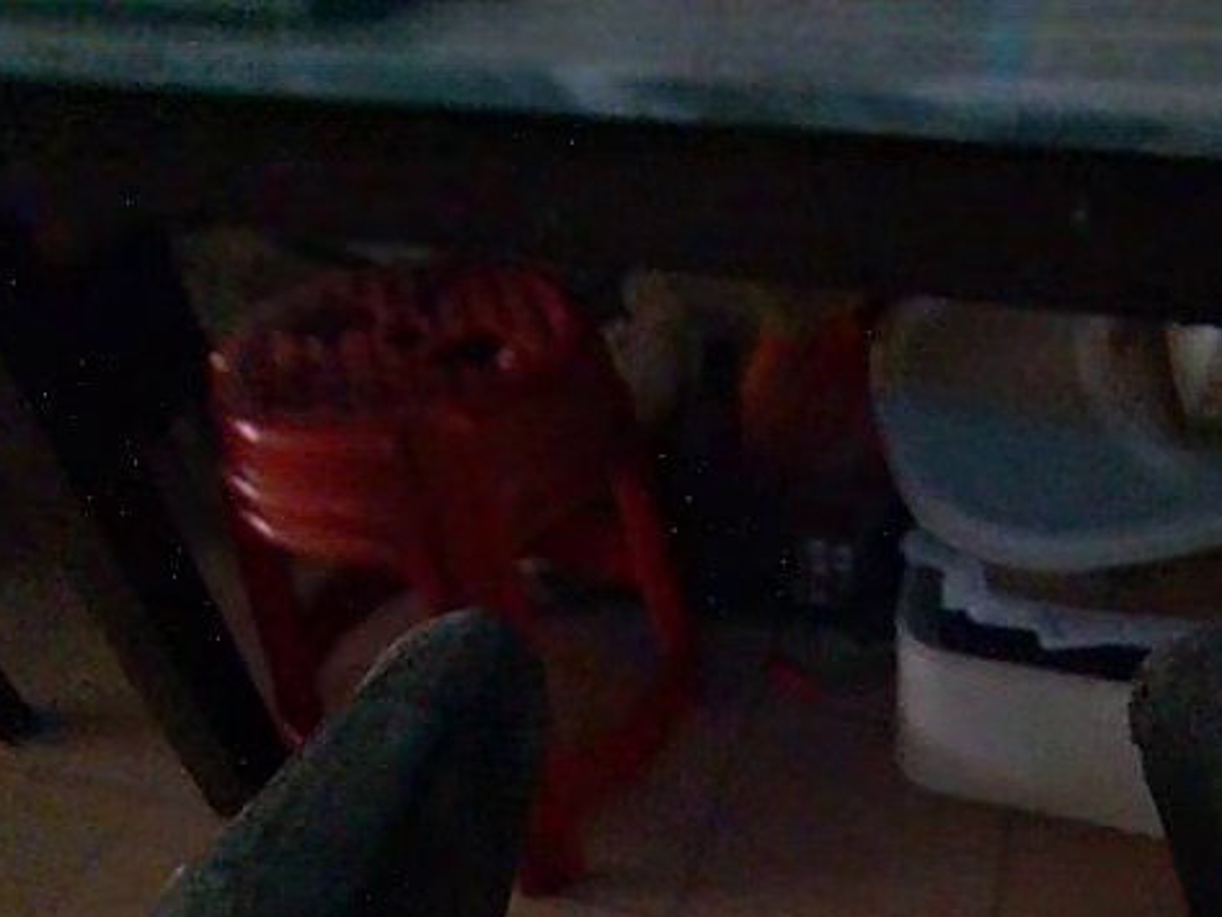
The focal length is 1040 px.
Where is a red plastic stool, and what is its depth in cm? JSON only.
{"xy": [430, 419], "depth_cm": 67.4}
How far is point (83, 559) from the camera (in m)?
0.753
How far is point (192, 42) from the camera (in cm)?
42.7
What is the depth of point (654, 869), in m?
0.921
